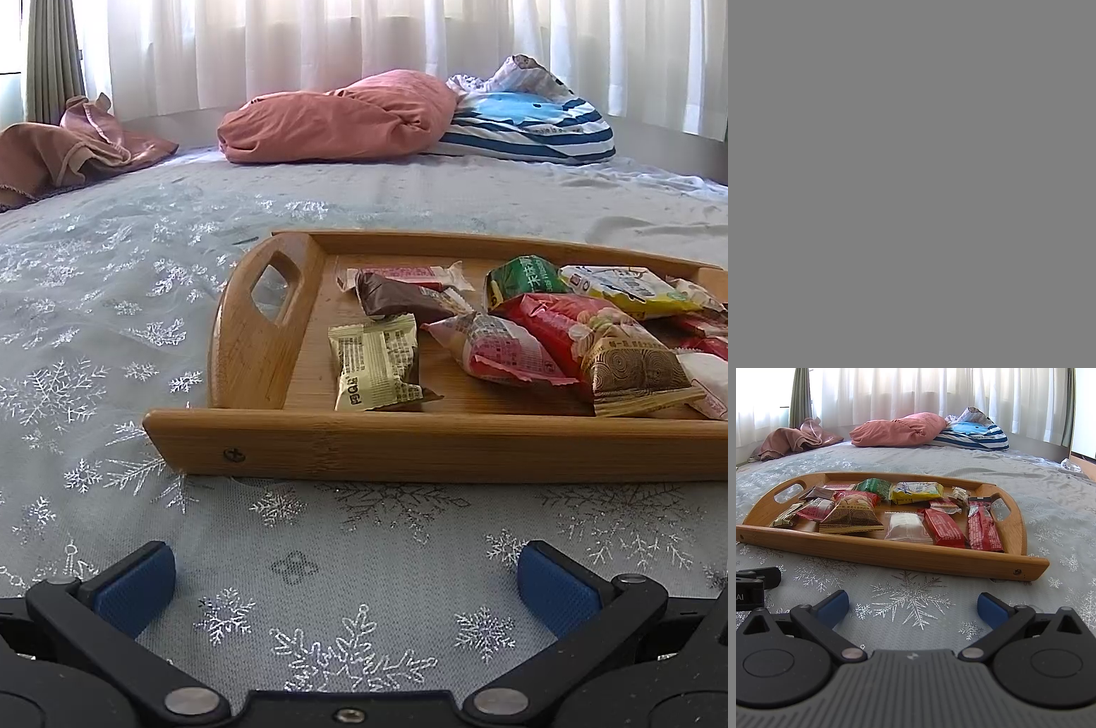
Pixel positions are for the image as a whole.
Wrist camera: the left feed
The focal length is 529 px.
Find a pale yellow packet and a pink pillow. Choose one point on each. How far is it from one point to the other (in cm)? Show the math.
Pale yellow packet: pixel (374, 362), depth ≈ 21.5 cm
Pink pillow: pixel (346, 118), depth ≈ 94.8 cm
Offset in the image plane ≈ 59.2 cm
Depth offset = 94.8 - 21.5 = 73.3 cm
Straight-line distance = sqrt(offset in the image plane^2 + depth offset^2) = sqrt(59.2^2 + 73.3^2) = 94.2 cm
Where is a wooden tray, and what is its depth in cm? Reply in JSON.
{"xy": [495, 457], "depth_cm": 17.4}
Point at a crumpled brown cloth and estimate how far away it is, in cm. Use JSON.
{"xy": [50, 161], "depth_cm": 96.0}
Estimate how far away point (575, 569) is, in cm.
11.3
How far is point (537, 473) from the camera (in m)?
0.176
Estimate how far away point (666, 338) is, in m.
0.264
